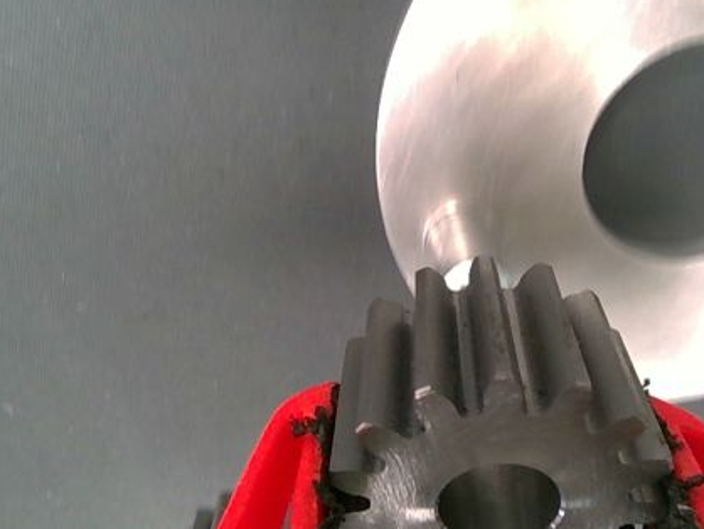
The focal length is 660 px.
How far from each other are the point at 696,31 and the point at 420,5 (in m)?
0.06

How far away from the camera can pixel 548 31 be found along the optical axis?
123 millimetres

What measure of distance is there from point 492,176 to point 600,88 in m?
0.03

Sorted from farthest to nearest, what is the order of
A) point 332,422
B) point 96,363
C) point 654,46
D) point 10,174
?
point 96,363 → point 10,174 → point 654,46 → point 332,422

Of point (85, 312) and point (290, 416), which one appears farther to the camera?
point (85, 312)

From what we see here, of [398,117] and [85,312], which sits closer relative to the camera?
[398,117]

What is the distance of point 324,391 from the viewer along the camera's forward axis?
0.279 ft

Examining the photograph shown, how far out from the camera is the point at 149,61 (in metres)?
0.14

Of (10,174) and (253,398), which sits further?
(253,398)

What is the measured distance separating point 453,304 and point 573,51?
69mm

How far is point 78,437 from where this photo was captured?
0.19 m

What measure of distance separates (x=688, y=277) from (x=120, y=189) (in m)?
0.13

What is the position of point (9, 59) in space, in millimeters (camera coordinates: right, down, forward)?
(-66, -40, 134)

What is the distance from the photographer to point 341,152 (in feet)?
0.47

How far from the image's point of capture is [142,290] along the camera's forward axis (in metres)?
0.16

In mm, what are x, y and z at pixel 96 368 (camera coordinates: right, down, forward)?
(-64, 26, 175)

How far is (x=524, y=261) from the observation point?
0.491 feet

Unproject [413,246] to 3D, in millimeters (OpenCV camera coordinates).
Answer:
(14, -4, 148)

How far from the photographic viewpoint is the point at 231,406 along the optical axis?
182 mm

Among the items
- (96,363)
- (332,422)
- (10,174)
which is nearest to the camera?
(332,422)

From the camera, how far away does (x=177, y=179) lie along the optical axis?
5.81 inches

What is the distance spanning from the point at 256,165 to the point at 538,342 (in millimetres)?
87
